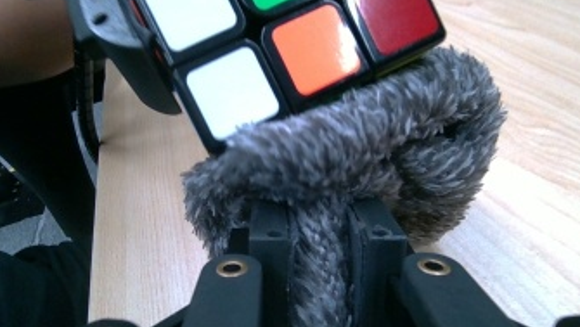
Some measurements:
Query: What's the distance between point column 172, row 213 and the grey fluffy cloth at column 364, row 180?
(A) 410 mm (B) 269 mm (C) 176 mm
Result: (C) 176 mm
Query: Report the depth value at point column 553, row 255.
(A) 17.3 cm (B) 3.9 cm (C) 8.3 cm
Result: (A) 17.3 cm
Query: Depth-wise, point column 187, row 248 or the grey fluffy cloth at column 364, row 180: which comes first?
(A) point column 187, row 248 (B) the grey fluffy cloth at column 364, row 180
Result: (B) the grey fluffy cloth at column 364, row 180
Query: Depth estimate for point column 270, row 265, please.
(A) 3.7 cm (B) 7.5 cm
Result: (B) 7.5 cm
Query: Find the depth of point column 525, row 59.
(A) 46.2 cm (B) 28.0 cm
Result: (B) 28.0 cm
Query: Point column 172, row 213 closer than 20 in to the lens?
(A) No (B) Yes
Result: (B) Yes
